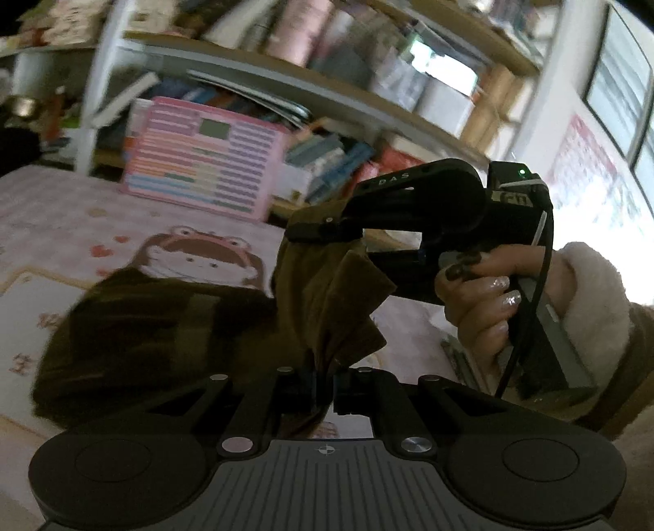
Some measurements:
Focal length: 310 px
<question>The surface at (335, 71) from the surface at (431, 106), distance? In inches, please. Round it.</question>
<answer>about 8 inches</answer>
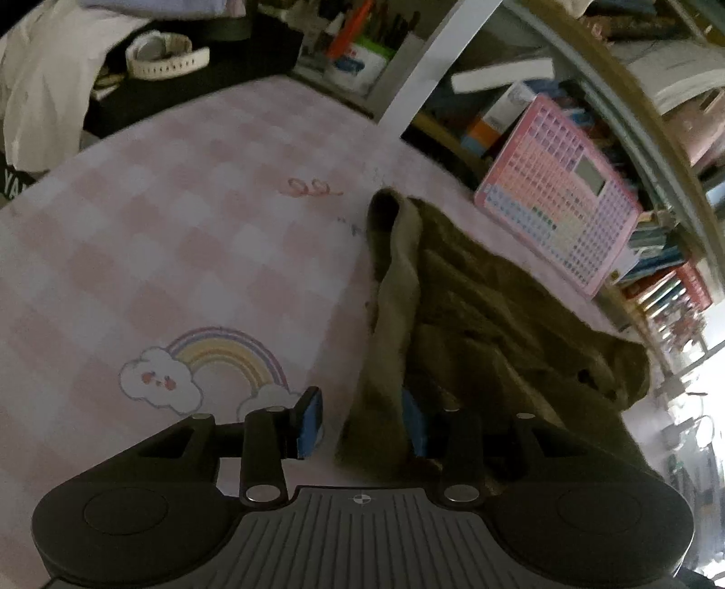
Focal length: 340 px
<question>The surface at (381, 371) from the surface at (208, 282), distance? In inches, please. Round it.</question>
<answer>about 4 inches</answer>
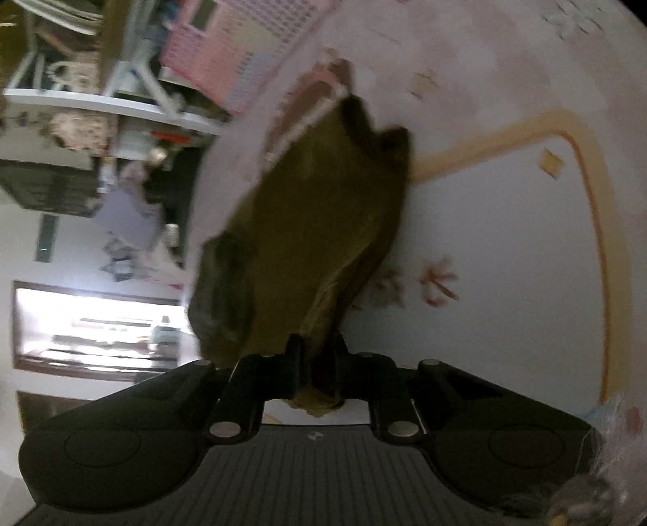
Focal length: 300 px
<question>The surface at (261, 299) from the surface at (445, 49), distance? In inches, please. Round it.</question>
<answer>about 11 inches</answer>
